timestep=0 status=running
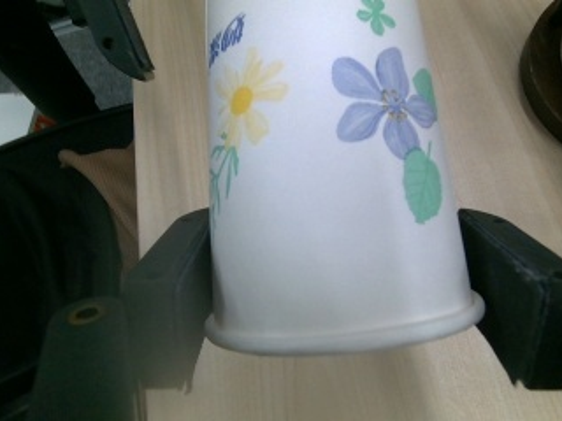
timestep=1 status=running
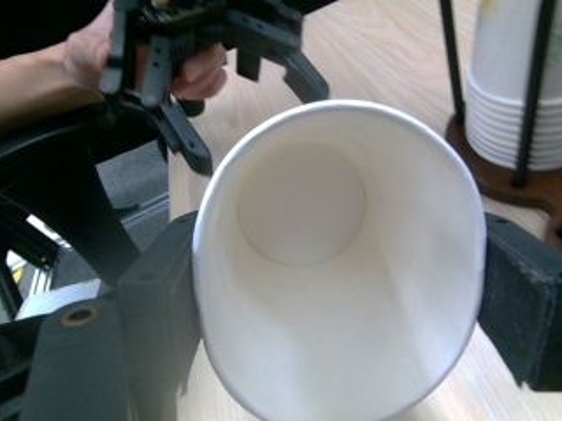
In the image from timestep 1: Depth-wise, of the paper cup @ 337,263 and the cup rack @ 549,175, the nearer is the paper cup.
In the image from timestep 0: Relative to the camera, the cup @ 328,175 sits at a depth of 5.9 centimetres.
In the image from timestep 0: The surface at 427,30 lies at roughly 20.0 centimetres from the camera.
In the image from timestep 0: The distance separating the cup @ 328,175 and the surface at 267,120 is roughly 1.4 centimetres.
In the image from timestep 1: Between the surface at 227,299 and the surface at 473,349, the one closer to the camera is the surface at 227,299.
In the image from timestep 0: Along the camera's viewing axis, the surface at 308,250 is 6.0 centimetres out.
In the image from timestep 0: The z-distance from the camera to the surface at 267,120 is 6.2 centimetres.
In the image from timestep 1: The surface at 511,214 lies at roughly 20.3 centimetres from the camera.
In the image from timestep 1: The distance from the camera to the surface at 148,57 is 21.8 centimetres.
